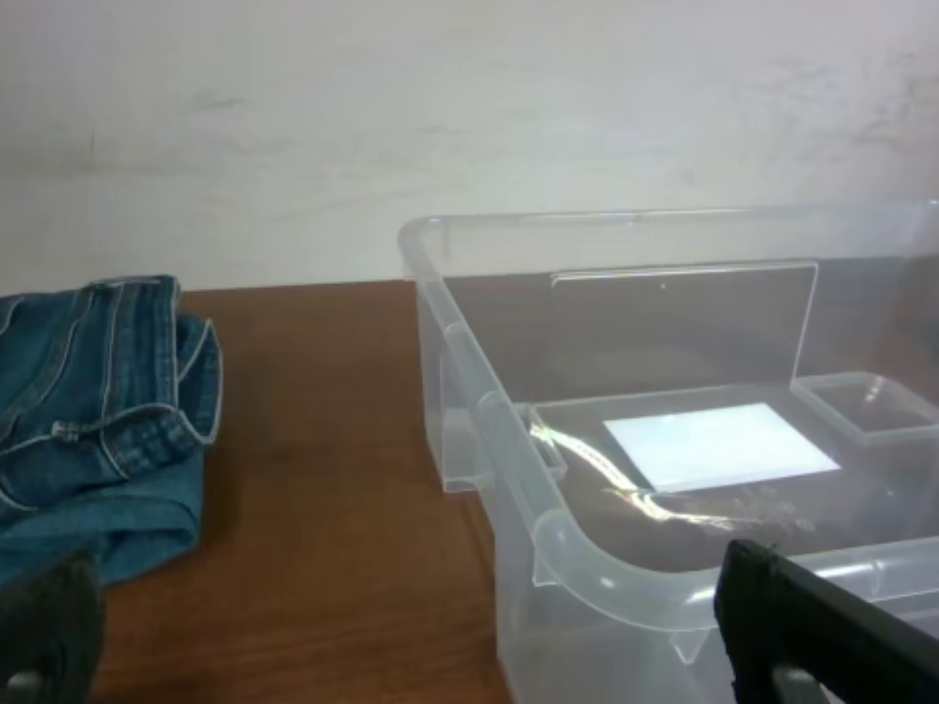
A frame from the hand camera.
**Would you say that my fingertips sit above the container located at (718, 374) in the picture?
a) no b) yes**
a)

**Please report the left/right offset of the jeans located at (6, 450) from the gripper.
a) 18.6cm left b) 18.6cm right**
a)

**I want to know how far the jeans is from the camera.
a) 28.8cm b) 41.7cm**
a)

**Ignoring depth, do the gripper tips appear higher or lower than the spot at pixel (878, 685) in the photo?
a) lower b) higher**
b)

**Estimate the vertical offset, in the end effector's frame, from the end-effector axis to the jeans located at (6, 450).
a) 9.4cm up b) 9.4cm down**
b)

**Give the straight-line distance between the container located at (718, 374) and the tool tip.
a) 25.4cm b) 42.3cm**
b)

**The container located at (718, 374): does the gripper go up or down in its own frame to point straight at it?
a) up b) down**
b)

